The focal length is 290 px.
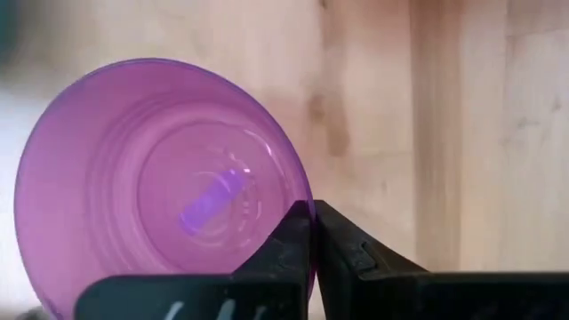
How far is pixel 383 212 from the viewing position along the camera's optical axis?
18.0 centimetres

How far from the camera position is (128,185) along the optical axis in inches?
5.51

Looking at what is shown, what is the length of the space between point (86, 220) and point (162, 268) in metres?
0.042

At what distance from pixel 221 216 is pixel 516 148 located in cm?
16.6

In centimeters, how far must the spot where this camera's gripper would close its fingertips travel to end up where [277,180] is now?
3.3

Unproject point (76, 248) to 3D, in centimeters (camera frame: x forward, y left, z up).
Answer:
(13.0, 9.6, -3.9)

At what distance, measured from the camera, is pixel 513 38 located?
0.497 ft

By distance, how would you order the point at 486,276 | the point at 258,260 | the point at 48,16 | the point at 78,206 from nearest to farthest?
the point at 486,276 < the point at 258,260 < the point at 78,206 < the point at 48,16

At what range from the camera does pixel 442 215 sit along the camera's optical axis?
17.5cm

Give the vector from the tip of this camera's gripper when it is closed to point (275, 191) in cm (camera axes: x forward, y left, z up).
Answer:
(2.8, 1.6, 0.6)

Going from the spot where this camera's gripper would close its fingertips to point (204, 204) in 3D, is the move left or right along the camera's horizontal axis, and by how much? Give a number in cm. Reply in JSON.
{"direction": "left", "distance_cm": 5.1}

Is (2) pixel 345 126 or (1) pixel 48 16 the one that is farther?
(1) pixel 48 16

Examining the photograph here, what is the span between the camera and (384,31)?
16.2 cm

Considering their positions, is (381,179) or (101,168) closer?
(101,168)

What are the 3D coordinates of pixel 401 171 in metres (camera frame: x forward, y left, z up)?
(0.174, -0.070, -0.005)

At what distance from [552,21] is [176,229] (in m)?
0.219

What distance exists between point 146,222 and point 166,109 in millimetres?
57

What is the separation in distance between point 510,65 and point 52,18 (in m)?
0.288

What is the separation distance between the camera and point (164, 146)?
13.9 cm

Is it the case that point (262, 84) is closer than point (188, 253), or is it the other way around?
point (188, 253)

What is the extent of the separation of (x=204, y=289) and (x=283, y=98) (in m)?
0.154

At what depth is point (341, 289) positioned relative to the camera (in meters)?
0.070

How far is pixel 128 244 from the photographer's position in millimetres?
139

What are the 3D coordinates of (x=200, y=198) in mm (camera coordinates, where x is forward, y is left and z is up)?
(142, 42, -17)

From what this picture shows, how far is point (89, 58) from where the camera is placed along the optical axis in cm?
19.6

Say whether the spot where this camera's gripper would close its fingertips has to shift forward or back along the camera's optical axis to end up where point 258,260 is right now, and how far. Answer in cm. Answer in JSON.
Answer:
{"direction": "back", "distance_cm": 4.9}

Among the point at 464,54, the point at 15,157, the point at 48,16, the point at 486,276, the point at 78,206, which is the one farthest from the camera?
the point at 15,157
